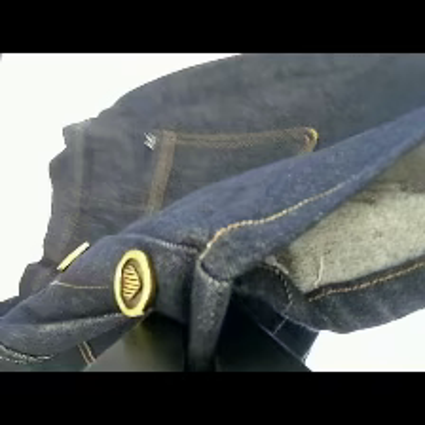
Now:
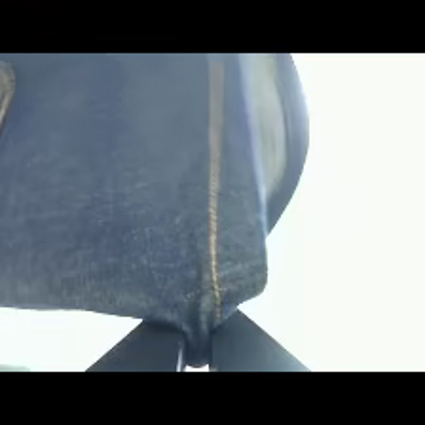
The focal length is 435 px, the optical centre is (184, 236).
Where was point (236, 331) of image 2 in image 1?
on the gripper
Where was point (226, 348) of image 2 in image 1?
on the gripper
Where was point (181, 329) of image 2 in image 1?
on the gripper
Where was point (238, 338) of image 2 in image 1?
on the gripper
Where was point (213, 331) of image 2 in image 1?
on the gripper
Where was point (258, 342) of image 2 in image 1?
on the gripper
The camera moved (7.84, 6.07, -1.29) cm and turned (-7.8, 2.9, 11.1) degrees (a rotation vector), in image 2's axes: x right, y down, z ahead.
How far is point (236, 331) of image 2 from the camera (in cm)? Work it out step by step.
Match in image 1: it moves with the camera, so can't triangulate
Estimated depth: about 12.4 cm
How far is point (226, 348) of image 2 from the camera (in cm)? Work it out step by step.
Match in image 1: it moves with the camera, so can't triangulate
Estimated depth: about 11.6 cm
